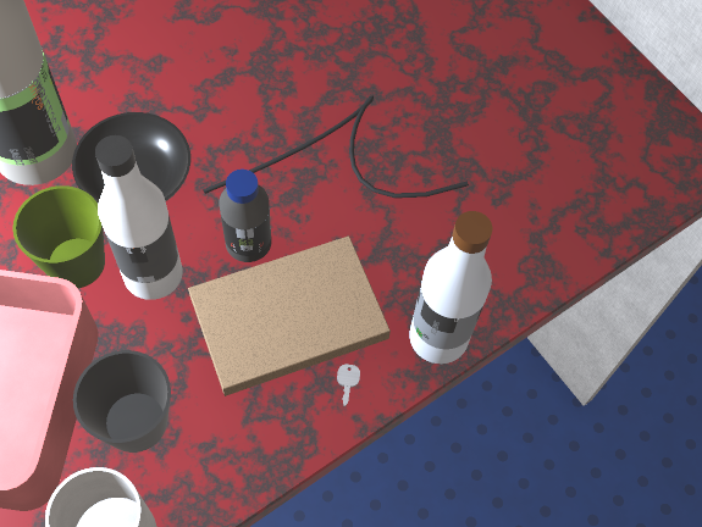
> How far is the bottle seen at [246, 217] located from pixel [104, 261]?
a) 369 mm
b) 168 mm
c) 77 mm
b
> Distance from camera to the bottle seen at [246, 217]: does it exceed 2000 mm?
a) No
b) Yes
a
> How far is the key seen at [348, 380] away from pixel [160, 50]?
a) 453 mm
b) 229 mm
a
